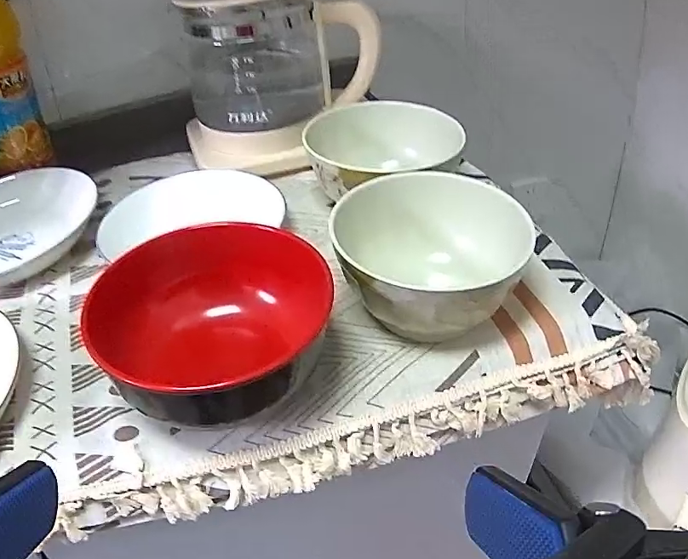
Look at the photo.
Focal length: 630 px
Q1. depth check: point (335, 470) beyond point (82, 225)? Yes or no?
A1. No.

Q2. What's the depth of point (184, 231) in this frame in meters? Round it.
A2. 0.44 m from the camera.

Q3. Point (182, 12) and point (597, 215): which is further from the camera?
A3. I'd go with point (597, 215).

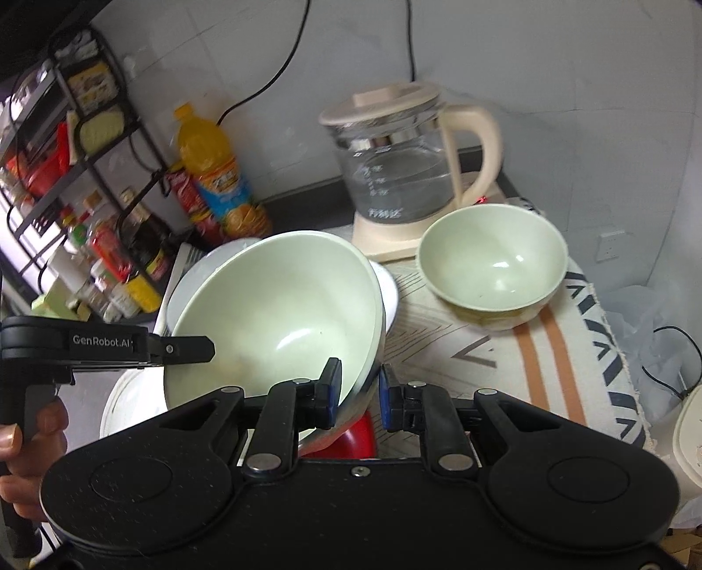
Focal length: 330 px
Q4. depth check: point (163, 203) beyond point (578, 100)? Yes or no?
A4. Yes.

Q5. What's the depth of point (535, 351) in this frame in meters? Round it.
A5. 0.28 m from the camera.

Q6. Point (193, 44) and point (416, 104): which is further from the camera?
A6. I'd go with point (193, 44).

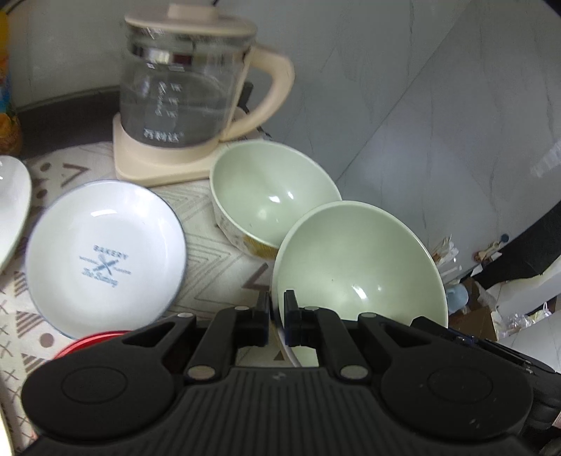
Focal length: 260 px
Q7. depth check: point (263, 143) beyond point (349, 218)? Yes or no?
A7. Yes.

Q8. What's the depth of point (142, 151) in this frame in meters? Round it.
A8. 0.26 m from the camera.

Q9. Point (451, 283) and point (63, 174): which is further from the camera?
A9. I'd go with point (451, 283).

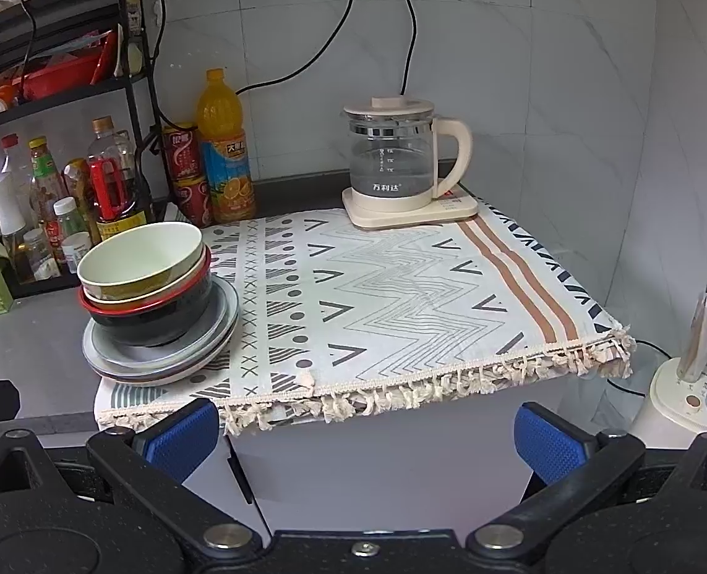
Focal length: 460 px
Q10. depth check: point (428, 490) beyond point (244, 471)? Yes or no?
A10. Yes.

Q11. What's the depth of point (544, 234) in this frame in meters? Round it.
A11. 1.06 m from the camera.

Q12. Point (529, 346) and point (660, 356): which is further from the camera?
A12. I'd go with point (660, 356).

